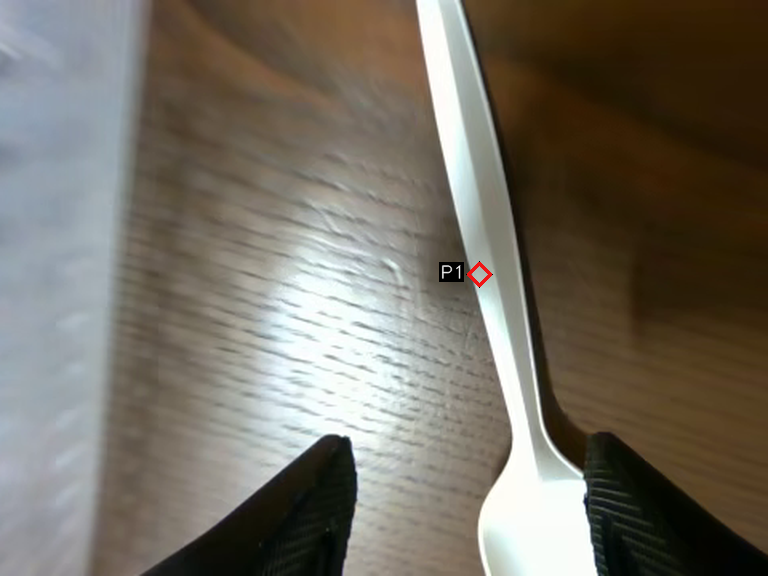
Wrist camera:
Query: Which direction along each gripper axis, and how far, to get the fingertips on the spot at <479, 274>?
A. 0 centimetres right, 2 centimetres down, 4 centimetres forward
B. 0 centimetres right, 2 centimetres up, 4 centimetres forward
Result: B
